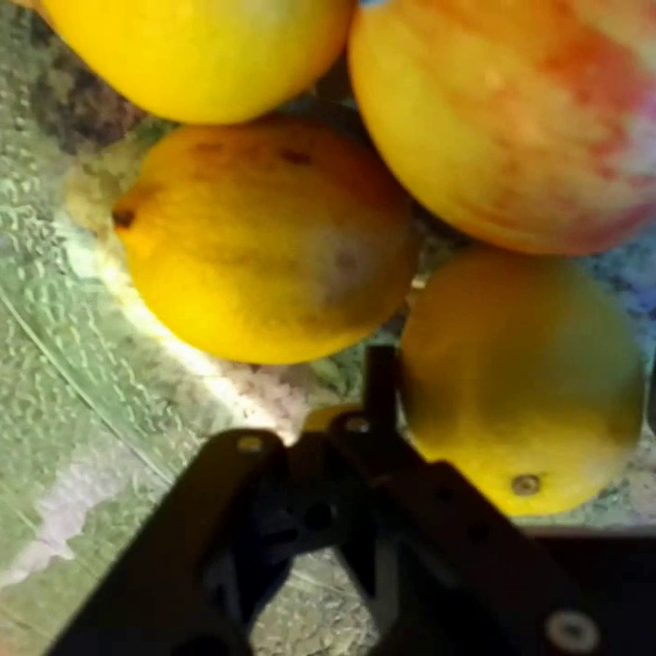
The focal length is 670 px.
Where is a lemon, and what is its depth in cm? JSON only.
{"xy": [523, 386], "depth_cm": 13.1}
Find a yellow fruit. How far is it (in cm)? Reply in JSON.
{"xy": [203, 56], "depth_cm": 11.3}
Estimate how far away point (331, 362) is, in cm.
21.0
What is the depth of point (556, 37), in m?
0.096
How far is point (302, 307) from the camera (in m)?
0.137
